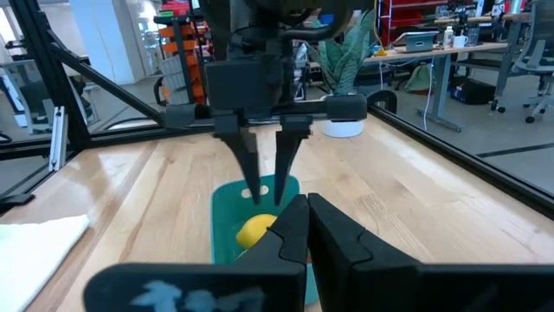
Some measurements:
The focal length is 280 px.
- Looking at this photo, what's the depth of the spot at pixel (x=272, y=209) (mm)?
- The camera is 338mm from the spot at pixel (x=272, y=209).
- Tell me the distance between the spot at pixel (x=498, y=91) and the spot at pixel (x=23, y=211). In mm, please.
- Best guess: 3528mm.
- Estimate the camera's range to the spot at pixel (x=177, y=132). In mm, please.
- Depth: 644mm.
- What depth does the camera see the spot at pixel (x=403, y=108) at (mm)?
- Estimated at 2952mm.
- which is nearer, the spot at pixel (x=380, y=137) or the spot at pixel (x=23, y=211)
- The spot at pixel (x=23, y=211) is closer to the camera.
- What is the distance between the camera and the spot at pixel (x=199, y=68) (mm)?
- About 2161mm from the camera.
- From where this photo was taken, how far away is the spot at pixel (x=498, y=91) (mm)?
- That's 2734mm.
